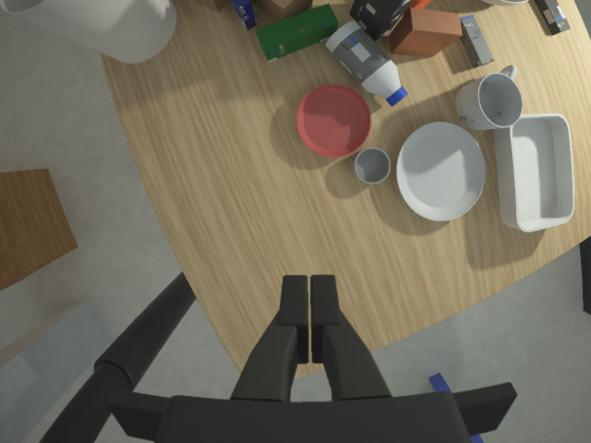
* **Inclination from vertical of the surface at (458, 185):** 90°
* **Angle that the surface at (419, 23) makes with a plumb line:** 90°
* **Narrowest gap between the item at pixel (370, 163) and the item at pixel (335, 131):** 0.4 cm
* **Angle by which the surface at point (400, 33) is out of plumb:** 0°
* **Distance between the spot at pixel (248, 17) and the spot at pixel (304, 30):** 8.1 cm
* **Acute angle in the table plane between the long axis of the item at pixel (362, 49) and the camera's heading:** 45°
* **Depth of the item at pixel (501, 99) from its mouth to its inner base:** 6.8 cm
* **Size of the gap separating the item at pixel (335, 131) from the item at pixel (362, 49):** 1.0 cm
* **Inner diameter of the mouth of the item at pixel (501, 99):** 7.5 cm
